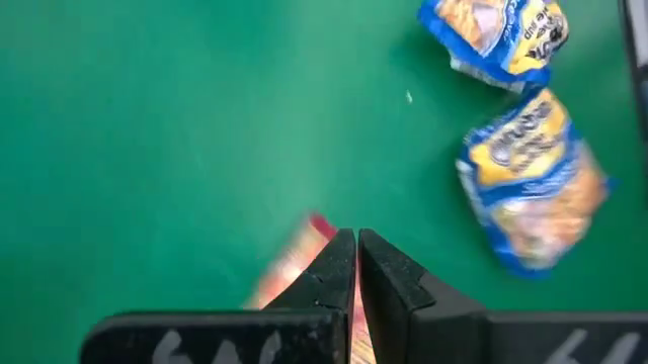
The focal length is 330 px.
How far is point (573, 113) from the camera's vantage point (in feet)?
1.03

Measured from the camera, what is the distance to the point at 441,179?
0.26 meters

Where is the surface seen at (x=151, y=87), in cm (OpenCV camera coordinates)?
(-11.3, -6.3, 20.9)

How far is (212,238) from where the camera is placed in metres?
0.20

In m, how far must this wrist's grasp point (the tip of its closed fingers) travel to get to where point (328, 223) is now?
0.12

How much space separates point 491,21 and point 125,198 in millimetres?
287

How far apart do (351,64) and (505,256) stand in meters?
0.19

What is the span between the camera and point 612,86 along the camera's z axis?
339 millimetres

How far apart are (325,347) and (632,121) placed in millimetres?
446

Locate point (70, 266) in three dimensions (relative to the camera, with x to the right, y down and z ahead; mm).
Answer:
(-141, 45, 179)

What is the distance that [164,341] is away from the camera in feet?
0.12

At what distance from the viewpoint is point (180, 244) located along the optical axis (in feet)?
0.64

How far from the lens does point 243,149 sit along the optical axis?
218mm

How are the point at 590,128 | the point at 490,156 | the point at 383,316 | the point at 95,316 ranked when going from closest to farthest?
the point at 383,316 < the point at 95,316 < the point at 490,156 < the point at 590,128

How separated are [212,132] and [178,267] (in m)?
0.09

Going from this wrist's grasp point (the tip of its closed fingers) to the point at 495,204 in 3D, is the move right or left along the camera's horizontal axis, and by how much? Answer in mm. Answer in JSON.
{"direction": "right", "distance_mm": 114}

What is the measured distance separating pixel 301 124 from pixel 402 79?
96 millimetres

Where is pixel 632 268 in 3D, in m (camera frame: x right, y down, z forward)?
(0.282, 0.077, 0.299)

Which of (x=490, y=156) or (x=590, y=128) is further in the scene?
(x=590, y=128)

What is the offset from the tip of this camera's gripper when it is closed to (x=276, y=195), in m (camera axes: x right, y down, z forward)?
(-0.043, -0.012, 0.109)

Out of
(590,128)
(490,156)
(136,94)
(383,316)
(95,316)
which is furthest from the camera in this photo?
(590,128)

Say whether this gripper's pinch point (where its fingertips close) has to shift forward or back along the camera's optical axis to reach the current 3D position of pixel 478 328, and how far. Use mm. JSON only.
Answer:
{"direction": "back", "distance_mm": 72}

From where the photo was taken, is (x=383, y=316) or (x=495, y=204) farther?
(x=495, y=204)

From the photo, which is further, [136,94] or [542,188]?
[542,188]

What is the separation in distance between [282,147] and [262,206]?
4.4 cm

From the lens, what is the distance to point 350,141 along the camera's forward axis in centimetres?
24.2

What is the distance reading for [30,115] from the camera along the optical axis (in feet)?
0.61
